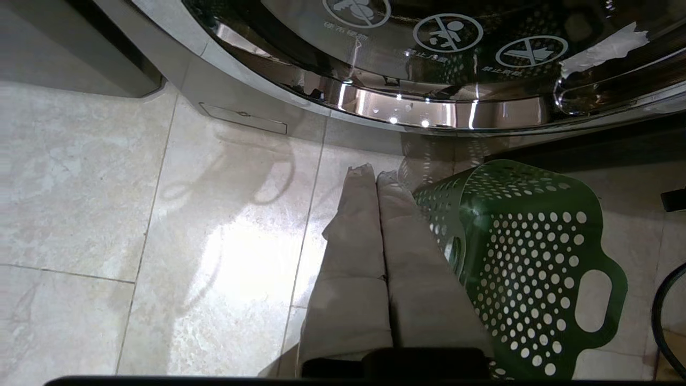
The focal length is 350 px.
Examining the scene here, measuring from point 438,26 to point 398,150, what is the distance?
19.82 inches

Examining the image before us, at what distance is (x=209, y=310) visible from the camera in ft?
2.534

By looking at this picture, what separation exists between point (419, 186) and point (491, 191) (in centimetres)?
16.6

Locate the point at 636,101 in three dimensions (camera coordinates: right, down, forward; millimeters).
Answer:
(280, -93, 324)

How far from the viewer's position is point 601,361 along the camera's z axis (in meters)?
0.965

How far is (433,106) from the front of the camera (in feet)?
1.479

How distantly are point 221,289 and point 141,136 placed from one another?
37.7cm

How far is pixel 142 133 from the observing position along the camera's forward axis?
758mm

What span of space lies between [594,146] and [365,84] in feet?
1.342

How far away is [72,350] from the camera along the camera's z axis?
0.734 meters

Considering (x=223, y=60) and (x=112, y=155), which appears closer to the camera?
(x=223, y=60)

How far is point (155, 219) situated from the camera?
29.98 inches

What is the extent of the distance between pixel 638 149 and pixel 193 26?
0.614m

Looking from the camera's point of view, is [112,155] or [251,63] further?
[112,155]

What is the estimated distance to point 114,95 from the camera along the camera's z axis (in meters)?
0.734

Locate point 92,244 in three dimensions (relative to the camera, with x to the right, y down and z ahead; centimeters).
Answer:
(-53.3, 9.7, 74.4)

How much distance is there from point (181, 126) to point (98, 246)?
312 mm

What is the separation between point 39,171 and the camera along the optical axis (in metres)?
0.732

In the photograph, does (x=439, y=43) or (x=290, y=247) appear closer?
(x=439, y=43)

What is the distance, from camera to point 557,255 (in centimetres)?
64.8

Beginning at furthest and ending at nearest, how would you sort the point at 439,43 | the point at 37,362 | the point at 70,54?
the point at 37,362 → the point at 70,54 → the point at 439,43

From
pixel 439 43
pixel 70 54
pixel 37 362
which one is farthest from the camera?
pixel 37 362

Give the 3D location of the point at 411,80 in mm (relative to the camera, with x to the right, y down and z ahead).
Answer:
(81, -137, 398)
